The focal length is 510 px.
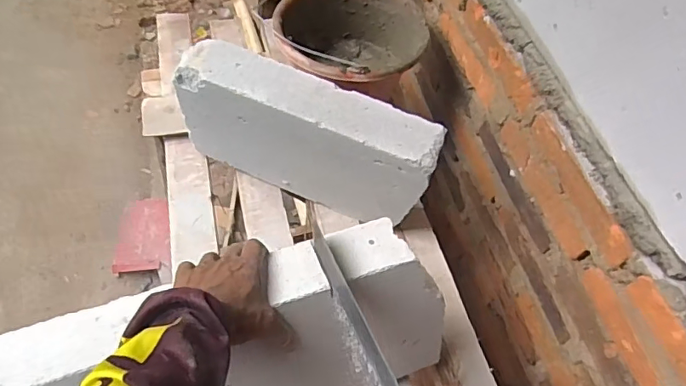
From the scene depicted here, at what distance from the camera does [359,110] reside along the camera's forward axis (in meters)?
0.669

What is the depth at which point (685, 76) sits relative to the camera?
491 mm

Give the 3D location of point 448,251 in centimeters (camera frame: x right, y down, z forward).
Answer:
(23.0, 12.7, 112.1)

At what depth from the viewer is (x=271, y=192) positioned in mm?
829

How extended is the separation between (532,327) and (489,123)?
33.3 cm

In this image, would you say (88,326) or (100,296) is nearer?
(88,326)

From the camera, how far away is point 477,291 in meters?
1.009

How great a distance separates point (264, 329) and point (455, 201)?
0.659 meters

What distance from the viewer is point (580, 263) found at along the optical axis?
66.9 cm

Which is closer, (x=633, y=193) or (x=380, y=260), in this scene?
(x=380, y=260)

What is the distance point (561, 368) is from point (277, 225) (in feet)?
1.542

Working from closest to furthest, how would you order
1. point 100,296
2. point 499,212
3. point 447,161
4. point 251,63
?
1. point 251,63
2. point 499,212
3. point 447,161
4. point 100,296

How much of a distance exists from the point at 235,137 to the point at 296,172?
0.105 m

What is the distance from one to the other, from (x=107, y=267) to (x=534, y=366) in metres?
2.069

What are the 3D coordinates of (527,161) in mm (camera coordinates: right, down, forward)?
(264, -46, 736)

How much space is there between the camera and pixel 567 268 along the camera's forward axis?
69.6 centimetres

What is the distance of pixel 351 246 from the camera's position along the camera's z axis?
54.3 centimetres

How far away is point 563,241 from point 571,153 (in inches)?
4.86

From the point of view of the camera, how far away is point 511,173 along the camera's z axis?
783 millimetres

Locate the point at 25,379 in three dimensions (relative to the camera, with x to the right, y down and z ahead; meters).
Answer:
(-0.271, 0.159, 0.437)

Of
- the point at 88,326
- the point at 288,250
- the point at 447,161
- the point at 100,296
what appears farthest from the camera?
the point at 100,296

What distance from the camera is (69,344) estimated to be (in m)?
0.461

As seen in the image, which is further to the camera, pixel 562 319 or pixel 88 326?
pixel 562 319
